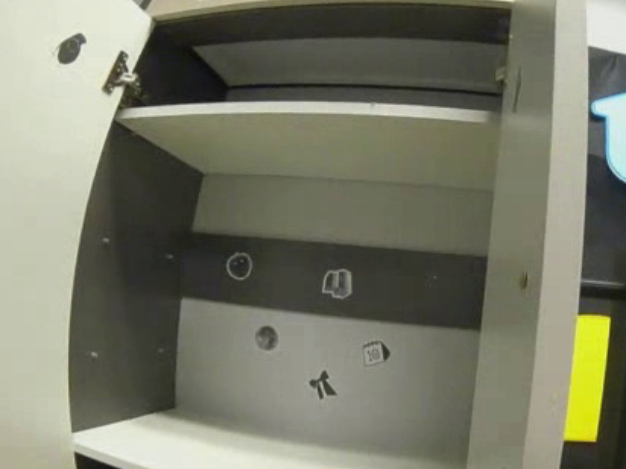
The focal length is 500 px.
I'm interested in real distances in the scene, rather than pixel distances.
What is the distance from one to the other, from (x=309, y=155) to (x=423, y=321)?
0.319m

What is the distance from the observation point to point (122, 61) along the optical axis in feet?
1.754

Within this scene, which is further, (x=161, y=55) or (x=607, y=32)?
(x=607, y=32)

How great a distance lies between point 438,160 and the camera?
1.956 ft

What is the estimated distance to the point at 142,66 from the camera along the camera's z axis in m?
0.584

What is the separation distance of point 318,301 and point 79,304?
1.184 ft

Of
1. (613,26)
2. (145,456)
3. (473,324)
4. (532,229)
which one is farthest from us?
(613,26)

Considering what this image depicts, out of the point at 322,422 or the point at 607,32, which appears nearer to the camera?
the point at 322,422

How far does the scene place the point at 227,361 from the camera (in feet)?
2.501

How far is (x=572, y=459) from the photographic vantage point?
0.839 meters

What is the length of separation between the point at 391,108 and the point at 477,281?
355 millimetres

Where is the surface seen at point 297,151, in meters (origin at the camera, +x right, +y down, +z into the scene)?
(-0.025, -0.125, 0.645)

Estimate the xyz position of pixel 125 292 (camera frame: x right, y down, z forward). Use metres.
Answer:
(-0.267, 0.081, 0.645)

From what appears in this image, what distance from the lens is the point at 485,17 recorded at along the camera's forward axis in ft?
1.601

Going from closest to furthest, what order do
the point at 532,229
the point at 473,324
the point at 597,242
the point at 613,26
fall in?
the point at 532,229, the point at 473,324, the point at 597,242, the point at 613,26

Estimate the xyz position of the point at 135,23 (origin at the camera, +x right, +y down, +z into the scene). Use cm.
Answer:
(-24.7, -29.6, 54.1)

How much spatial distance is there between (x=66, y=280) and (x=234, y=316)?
320 mm

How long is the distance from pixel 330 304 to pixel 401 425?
236 millimetres

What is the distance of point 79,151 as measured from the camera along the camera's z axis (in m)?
0.508

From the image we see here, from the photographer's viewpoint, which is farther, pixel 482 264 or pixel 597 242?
pixel 597 242

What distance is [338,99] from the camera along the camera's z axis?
31.29 inches

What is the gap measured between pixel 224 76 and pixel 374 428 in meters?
0.685

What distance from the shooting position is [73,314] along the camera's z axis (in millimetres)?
531
